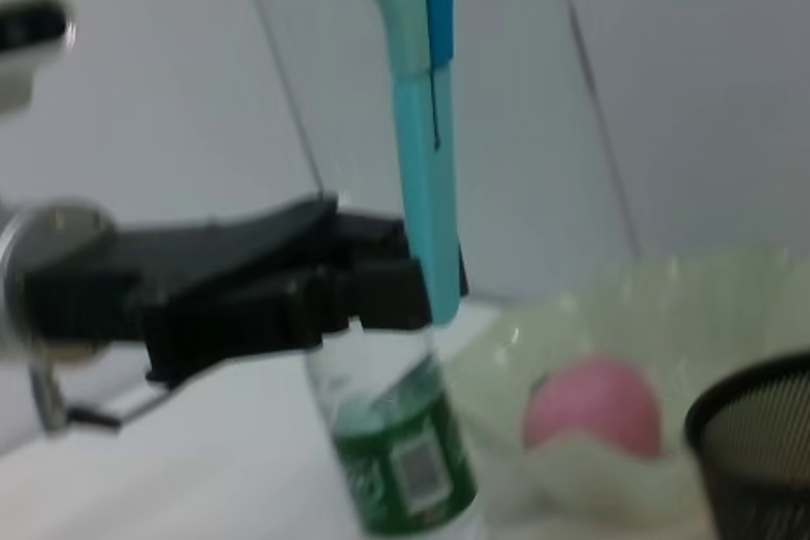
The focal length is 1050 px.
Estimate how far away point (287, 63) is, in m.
0.964
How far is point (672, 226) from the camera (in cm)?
62.5
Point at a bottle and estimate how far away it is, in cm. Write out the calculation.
Location: (377, 385)
Edge pixels: (344, 475), (460, 439)
Span in the image = √((460 - 344)² + (475 - 439)²) = 121 px
True span ≈ 5.4 cm
Distance = focal length × true span / span in the image = 1050 × 5.4 / 121 = 46.9 cm
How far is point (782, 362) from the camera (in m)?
0.359
